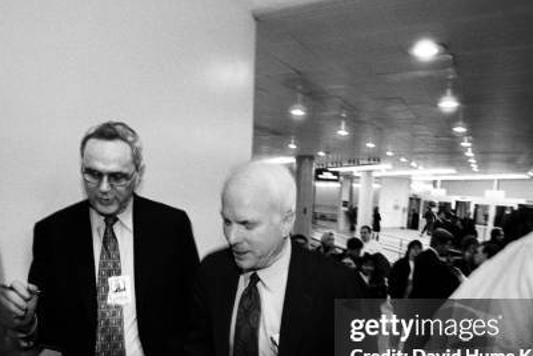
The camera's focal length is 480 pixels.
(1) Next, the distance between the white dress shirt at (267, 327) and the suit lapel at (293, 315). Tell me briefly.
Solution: I'd say 0.3 ft.
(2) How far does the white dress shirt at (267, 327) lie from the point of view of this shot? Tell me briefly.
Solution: Estimated at 3.8 ft.
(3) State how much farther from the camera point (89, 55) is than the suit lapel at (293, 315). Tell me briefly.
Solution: 0.6 ft, approximately.
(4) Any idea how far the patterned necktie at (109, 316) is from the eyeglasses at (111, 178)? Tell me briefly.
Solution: Estimated: 1.2 ft.
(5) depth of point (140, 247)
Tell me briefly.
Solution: 4.3 ft.
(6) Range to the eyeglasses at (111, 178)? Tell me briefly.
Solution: Roughly 4.1 ft.
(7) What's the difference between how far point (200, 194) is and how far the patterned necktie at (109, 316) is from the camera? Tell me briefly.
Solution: I'd say 1.3 ft.
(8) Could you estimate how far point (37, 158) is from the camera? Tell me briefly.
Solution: Maybe 4.0 ft.
